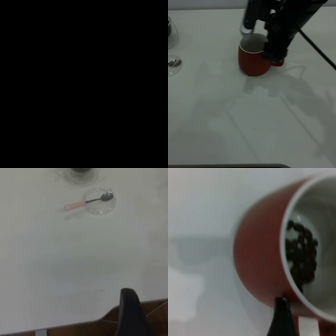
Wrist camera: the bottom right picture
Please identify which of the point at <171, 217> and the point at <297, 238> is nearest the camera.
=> The point at <171, 217>
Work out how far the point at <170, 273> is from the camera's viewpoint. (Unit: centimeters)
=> 17.1cm
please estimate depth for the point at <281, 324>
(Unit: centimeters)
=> 9.6cm
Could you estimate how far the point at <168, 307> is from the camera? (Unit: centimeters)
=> 17.0cm
